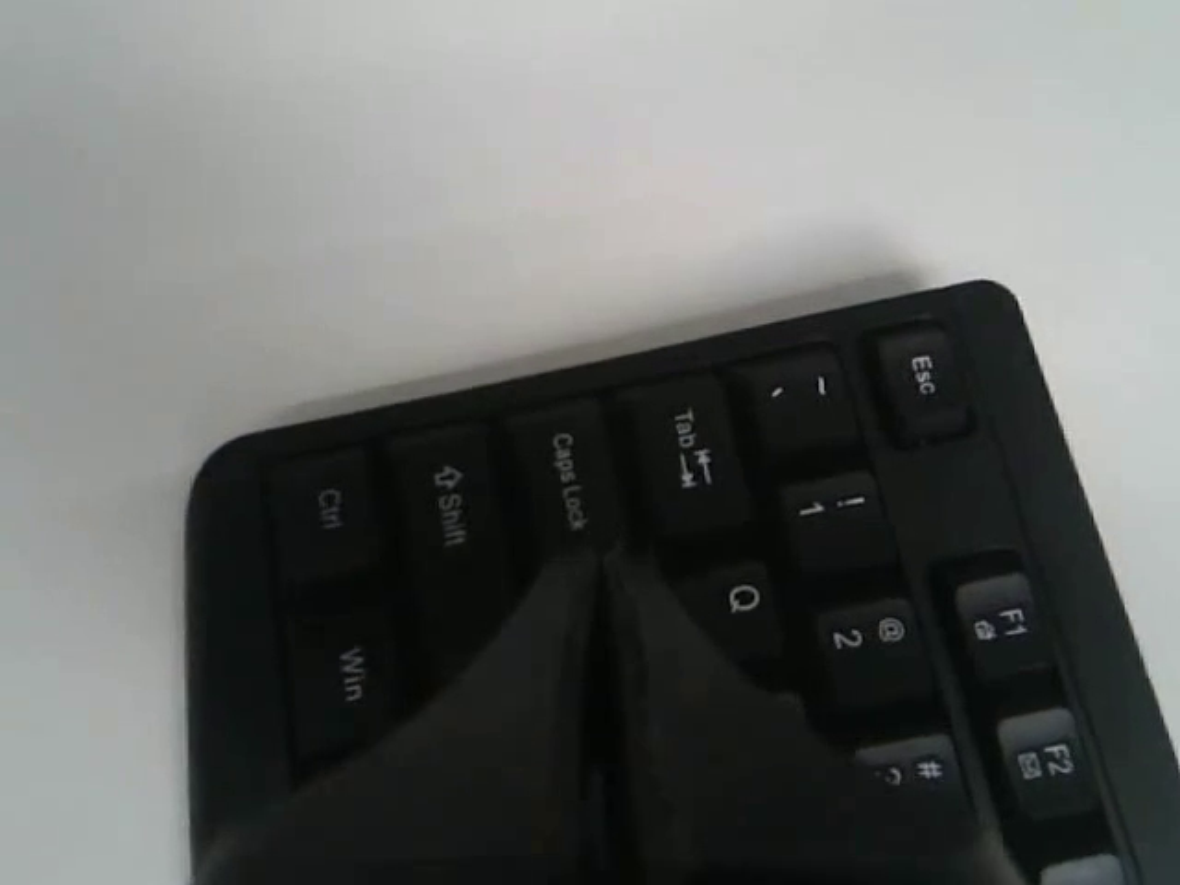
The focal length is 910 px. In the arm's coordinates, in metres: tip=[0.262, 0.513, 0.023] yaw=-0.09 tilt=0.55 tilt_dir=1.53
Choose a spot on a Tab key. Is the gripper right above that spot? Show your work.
Tab key: at (688, 448)
Spot straight below the gripper: (598, 645)
Error right in the picture ≈ 0.013 m
Error up in the picture ≈ 0.031 m
Picture right, in the arm's axes = (cos(yaw), sin(yaw)) = (cos(-0.09), sin(-0.09)) = (0.996, -0.090)
Picture up, in the arm's axes = (-sin(yaw), cos(yaw)) = (0.090, 0.996)
Move = error right × picture right + error up × picture up = 0.013 × (0.996, -0.090) + 0.031 × (0.090, 0.996) = (0.016, 0.030) m
New position = tip + move = (0.262, 0.513) + (0.016, 0.030) = (0.278, 0.543) m
Length of the move = √(0.016² + 0.030²) = 0.034 m
Lined up (within 0.02 m)? 0.034 ≥ 0.02, so no
